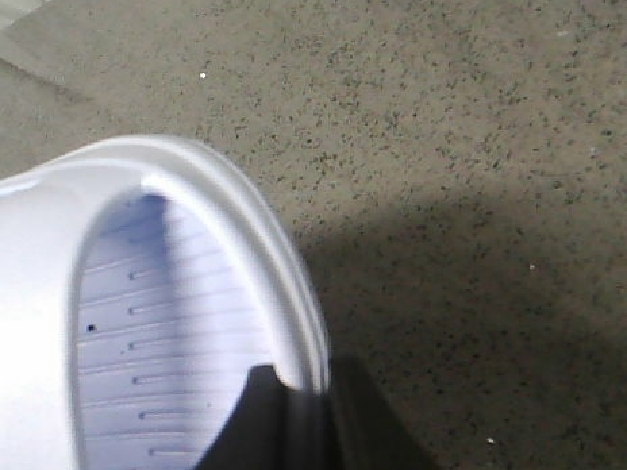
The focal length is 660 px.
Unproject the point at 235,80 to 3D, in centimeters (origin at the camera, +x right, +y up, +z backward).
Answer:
(-4.9, 9.7, -41.5)

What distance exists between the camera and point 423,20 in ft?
1.059

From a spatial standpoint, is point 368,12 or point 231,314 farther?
point 368,12

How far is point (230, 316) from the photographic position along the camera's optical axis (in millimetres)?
139

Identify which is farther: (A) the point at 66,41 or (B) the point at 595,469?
(A) the point at 66,41

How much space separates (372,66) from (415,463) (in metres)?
0.279

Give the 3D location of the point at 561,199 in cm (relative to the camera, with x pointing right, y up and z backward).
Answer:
(9.0, 1.3, -24.2)

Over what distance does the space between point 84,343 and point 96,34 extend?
51.3cm

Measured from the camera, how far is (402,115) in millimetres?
310

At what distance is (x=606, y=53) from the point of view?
0.251 m

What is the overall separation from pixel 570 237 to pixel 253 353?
143 mm

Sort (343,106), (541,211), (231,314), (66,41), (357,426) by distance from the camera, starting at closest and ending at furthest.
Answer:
(357,426) → (231,314) → (541,211) → (343,106) → (66,41)

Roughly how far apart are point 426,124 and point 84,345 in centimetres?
19.4

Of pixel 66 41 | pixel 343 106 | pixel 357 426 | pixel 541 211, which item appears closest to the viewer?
pixel 357 426

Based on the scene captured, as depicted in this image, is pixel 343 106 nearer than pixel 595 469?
No

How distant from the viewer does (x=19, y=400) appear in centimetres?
11.7

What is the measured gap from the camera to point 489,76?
0.931 feet

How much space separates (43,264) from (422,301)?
17.1cm

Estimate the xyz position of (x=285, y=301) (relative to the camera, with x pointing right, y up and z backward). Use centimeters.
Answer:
(-0.5, -1.1, -11.1)

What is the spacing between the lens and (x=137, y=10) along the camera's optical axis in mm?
557

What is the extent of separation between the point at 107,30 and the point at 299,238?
0.361m

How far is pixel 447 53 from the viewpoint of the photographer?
0.305 meters

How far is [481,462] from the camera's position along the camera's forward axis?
0.226m
